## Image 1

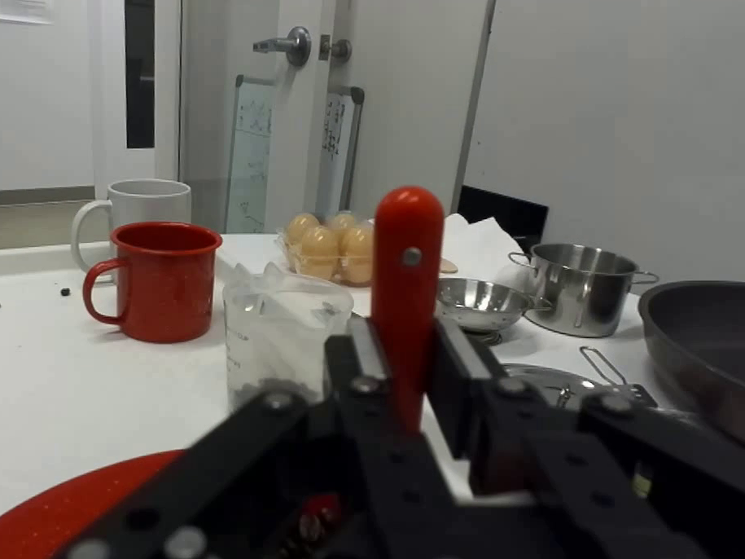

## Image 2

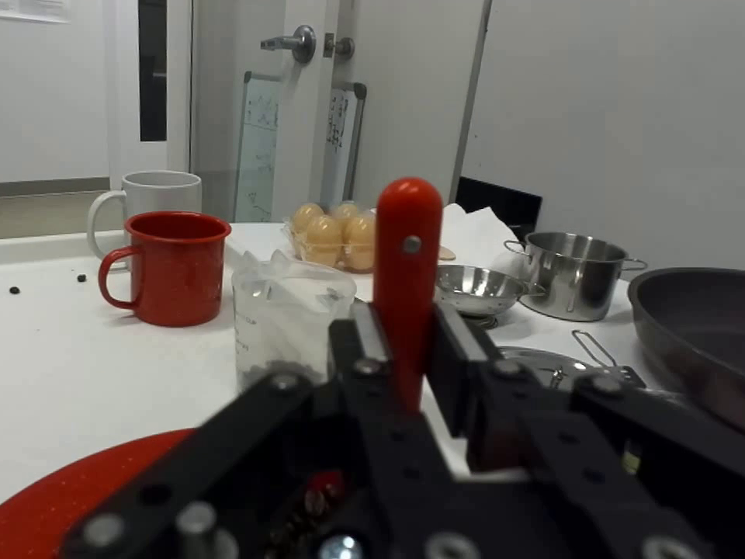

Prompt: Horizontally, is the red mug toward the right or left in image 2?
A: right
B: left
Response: B

